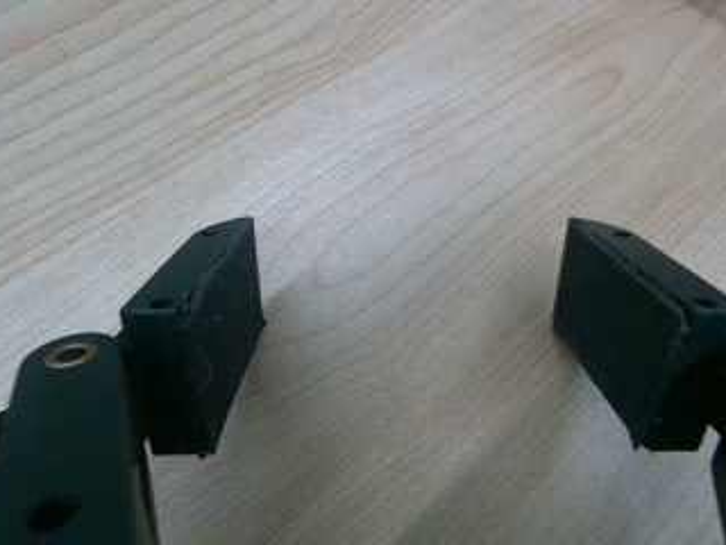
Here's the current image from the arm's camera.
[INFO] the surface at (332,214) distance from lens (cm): 11.7
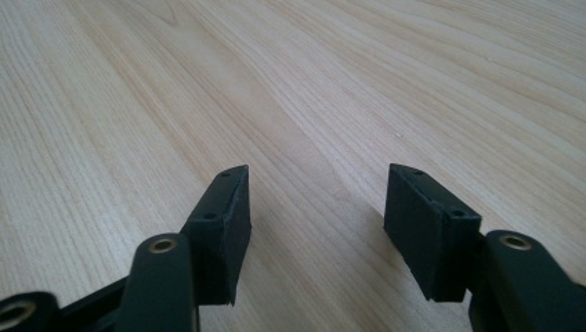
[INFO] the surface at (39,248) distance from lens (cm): 10.4
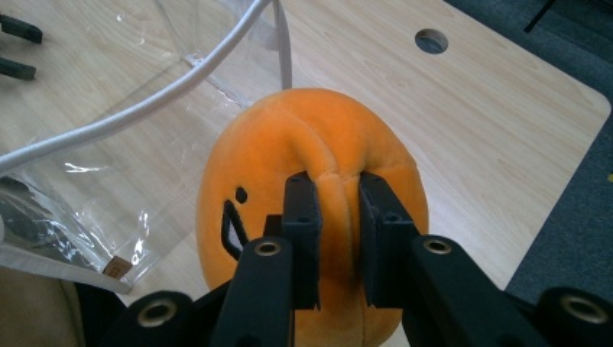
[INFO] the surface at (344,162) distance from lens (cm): 9.7
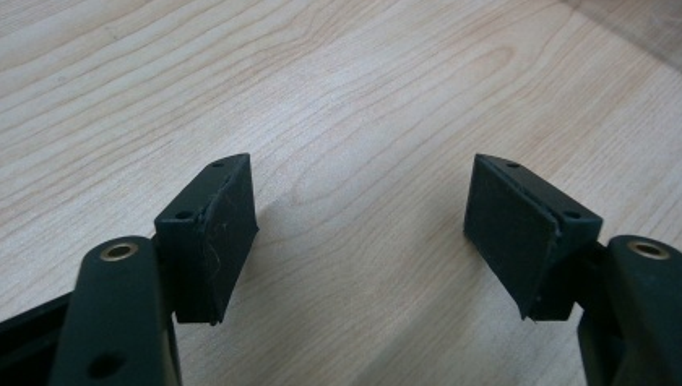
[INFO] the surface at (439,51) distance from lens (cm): 13.7
